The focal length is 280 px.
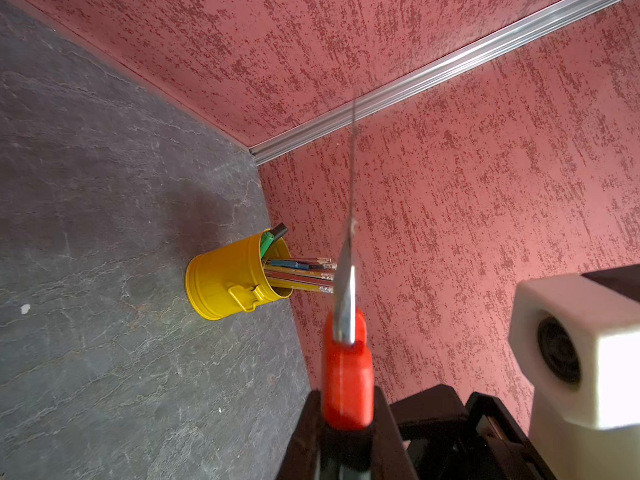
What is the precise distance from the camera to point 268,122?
0.660 metres

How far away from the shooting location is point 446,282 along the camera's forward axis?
604 mm

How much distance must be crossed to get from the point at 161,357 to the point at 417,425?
305mm

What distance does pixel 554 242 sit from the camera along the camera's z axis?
1.772 feet

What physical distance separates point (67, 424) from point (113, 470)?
56mm

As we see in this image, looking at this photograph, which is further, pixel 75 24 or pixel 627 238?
pixel 627 238

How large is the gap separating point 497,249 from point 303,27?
1.738 ft

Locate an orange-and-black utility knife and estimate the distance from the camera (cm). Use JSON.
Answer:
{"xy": [346, 372], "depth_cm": 6.7}

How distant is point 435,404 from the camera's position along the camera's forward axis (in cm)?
13.1

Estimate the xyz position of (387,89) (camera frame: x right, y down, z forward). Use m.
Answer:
(0.156, -0.319, 0.640)

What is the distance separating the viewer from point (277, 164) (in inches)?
29.69

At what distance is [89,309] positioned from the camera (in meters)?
0.281

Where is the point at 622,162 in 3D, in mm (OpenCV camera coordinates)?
(591, -141, 509)

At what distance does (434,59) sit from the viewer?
597 millimetres

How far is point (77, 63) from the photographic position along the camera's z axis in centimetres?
34.9

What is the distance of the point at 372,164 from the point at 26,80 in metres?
0.553

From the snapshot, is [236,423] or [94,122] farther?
[236,423]

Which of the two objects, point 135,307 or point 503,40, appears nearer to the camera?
point 135,307
